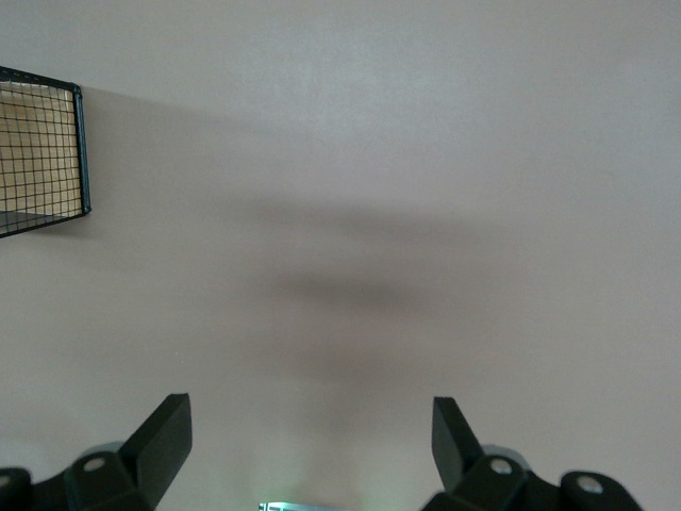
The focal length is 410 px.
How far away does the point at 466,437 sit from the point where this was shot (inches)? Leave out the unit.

4.7

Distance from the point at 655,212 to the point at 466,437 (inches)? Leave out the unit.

21.4

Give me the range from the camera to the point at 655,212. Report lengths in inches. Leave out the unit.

20.2

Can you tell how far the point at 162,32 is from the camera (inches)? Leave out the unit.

18.5

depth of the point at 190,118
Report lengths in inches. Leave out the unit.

19.5

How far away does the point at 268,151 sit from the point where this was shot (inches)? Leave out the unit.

19.9

